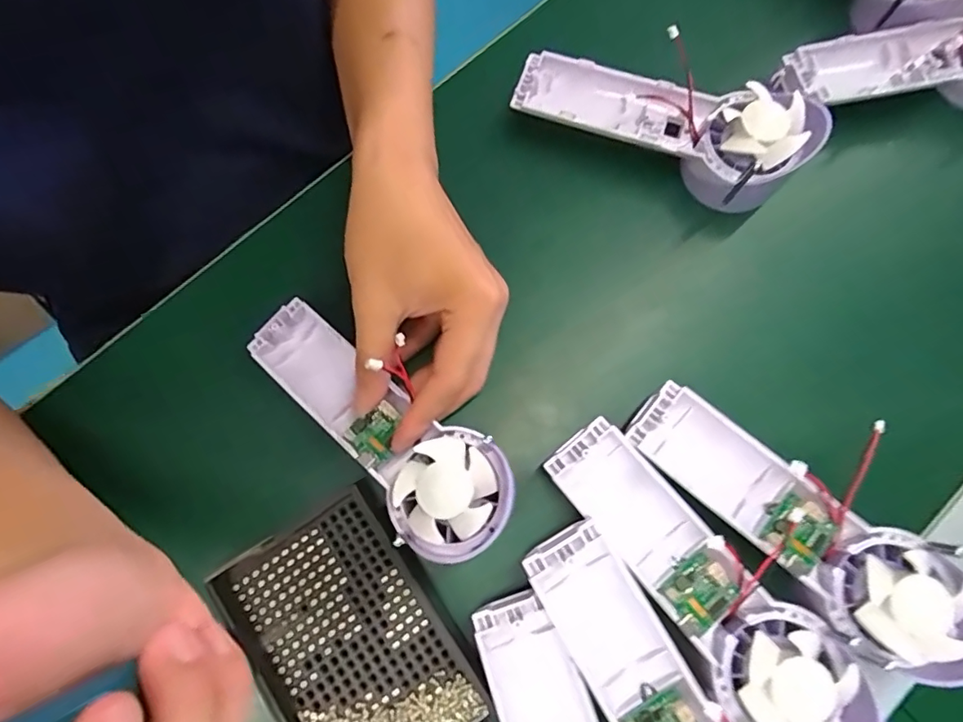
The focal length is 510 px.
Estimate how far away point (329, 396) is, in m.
0.254
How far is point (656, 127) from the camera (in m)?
0.288
